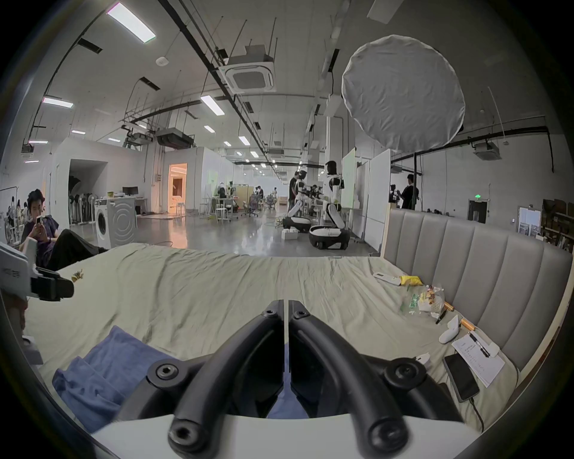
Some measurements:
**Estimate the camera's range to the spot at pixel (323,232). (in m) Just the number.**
2.87

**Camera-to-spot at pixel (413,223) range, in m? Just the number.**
0.75

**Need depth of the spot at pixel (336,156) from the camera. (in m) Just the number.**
5.61

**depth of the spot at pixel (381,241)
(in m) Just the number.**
2.54

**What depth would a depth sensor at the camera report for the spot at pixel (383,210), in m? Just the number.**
2.49

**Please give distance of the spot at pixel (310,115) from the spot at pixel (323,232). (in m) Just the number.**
5.65

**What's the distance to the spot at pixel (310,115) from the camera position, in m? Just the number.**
5.93

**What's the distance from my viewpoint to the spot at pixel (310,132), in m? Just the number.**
6.71

